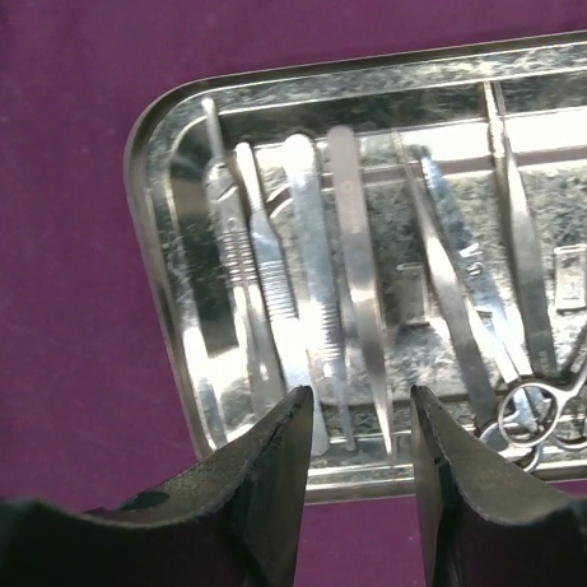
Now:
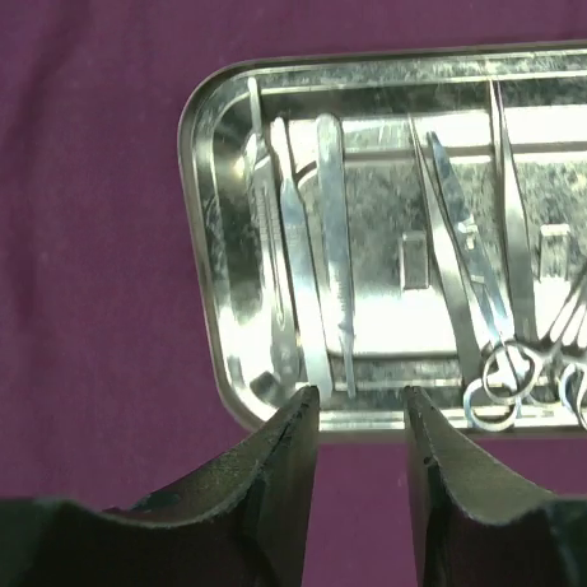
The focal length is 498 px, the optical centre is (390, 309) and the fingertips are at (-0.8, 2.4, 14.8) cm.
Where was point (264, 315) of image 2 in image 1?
[243, 366]
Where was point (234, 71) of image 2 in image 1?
[186, 91]
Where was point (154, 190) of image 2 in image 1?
[106, 234]
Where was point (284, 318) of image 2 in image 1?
[267, 369]
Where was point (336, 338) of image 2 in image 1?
[328, 386]
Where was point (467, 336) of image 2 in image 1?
[478, 375]
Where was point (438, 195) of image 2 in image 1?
[434, 218]
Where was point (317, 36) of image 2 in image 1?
[281, 45]
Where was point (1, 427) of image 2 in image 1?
out of view
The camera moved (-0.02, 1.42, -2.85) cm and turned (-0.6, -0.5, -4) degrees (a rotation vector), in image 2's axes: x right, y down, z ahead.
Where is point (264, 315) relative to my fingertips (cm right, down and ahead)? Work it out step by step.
Match in image 1: (243, 366)
Lens distortion: small
Without the rotation = (243, 366) rotated by (0.6, 0.5, 4) degrees = (244, 350)
Disparity in y = 350 - 315 = 35 px
Pixels from centre = 350 - 309 = 41 px
Depth = (focal length * move down - pixels from centre * move ahead) / disparity = (498 * 1.42 - 41 * (-2.85)) / 35 = (707.16 - (-116.85)) / 35 = 824.01 / 35 = 23.5 cm
Right of the camera = (x - centre x) * depth / focal length = (264 - 390) * 23.5 / 498 = -5.9 cm
Down from the camera = (y - centre y) * depth / focal length = (315 - 309) * 23.5 / 498 = 0.3 cm
Offset = (right, down, depth) - fingertips = (-5.9, 0.3, 23.5) - (-0.8, 2.4, 14.8) = (-5.1, -2.1, 8.7) cm
Between the fingers? no
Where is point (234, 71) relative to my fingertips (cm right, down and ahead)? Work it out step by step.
Match in image 1: (186, 91)
Lens distortion: small
Without the rotation = (186, 91) rotated by (0.6, 0.5, 4) degrees = (206, 72)
Disparity in x = 206 - 234 = -28 px
Pixels from centre = 206 - 390 = -184 px
Depth = (focal length * move right - pixels from centre * move ahead) / disparity = (498 * (-0.02) - (-184) * (-2.85)) / (-28) = (-9.96 - 524.4) / (-28) = -534.36 / (-28) = 19.1 cm
Right of the camera = (x - centre x) * depth / focal length = (234 - 390) * 19.1 / 498 = -6.0 cm
Down from the camera = (y - centre y) * depth / focal length = (71 - 309) * 19.1 / 498 = -9.1 cm
Offset = (right, down, depth) - fingertips = (-6.0, -9.1, 19.1) - (-0.8, 2.4, 14.8) = (-5.2, -11.5, 4.3) cm
Between the fingers? no
